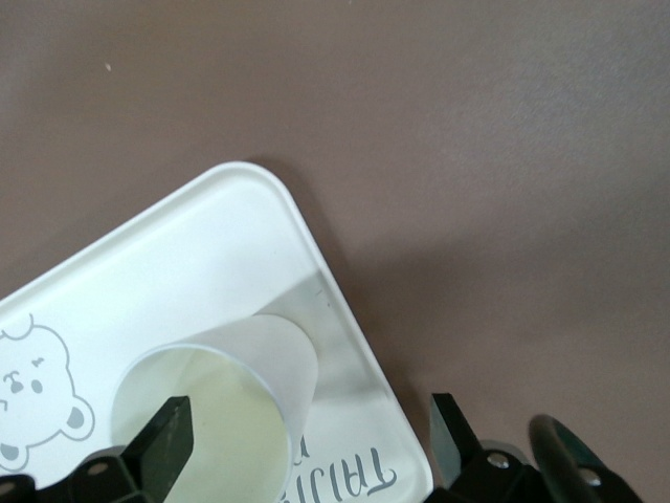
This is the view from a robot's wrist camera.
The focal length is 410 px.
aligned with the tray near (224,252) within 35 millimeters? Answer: No.
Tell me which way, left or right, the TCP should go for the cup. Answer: My answer: left.
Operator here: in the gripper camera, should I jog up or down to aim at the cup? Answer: I'd say down.
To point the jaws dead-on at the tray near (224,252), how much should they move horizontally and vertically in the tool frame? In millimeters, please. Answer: Go 52 millimeters left and 52 millimeters up.
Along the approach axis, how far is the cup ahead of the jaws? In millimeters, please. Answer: 15 millimeters from the fingertips.
